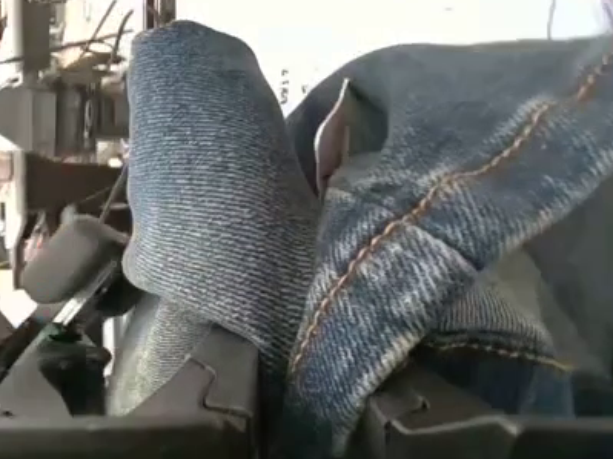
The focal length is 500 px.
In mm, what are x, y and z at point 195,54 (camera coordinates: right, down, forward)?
(-24, -38, 104)

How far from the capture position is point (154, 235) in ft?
0.32

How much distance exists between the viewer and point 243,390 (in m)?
0.06

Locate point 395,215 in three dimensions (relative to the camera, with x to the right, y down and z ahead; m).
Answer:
(0.013, -0.002, 0.079)

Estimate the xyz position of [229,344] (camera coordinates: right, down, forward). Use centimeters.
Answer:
(-1.2, 1.8, 7.7)

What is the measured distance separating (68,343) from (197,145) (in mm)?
159

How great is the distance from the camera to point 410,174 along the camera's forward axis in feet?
0.27

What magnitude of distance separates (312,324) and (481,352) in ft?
0.09

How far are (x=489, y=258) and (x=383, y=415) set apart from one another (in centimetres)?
2.8

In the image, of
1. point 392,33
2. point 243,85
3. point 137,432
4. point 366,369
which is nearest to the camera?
point 137,432

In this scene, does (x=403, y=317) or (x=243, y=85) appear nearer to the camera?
(x=403, y=317)

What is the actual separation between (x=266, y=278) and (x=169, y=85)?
0.156 feet

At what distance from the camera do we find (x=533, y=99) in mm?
90

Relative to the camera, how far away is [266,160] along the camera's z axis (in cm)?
9.6

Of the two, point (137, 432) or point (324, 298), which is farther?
point (324, 298)

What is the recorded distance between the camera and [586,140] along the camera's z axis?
82 mm

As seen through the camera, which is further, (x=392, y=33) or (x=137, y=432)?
(x=392, y=33)

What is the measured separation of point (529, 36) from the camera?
0.21 meters

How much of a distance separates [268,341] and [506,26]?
0.642ft

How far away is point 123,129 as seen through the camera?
530 millimetres

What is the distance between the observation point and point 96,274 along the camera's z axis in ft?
0.69

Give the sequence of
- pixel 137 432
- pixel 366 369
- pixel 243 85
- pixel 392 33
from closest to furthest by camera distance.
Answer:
pixel 137 432
pixel 366 369
pixel 243 85
pixel 392 33
